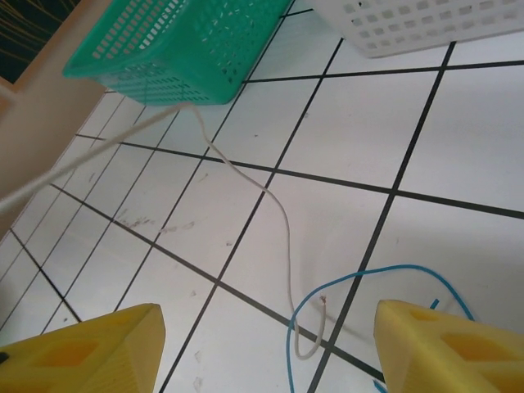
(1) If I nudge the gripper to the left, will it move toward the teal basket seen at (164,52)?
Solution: yep
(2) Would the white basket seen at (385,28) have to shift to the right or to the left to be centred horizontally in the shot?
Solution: left
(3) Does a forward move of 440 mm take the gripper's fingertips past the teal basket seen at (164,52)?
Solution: yep
